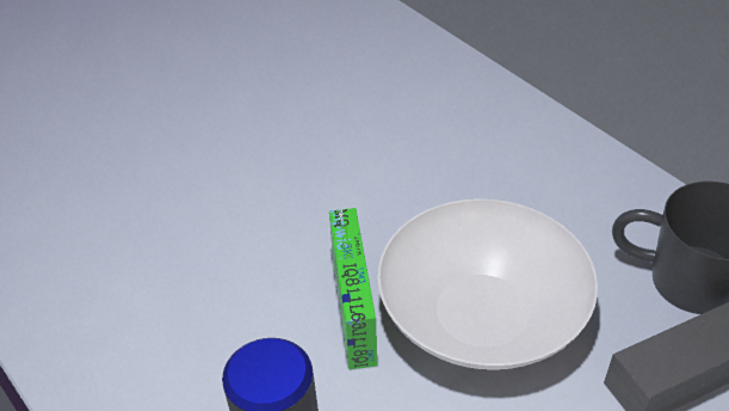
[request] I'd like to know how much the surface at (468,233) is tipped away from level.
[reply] 41 degrees.
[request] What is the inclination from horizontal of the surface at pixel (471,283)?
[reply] 0 degrees.
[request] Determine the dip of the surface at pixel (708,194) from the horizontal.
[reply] 85 degrees.
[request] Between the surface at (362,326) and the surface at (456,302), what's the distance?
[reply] 10.9 cm.
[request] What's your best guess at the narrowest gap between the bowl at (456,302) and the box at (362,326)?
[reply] 0.8 cm.
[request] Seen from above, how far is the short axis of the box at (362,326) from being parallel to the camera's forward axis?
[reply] 82 degrees.
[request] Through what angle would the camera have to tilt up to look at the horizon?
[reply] 45 degrees.
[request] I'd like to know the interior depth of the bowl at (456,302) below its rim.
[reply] 4.2 cm.
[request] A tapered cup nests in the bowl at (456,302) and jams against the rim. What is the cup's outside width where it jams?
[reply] 16.5 cm.
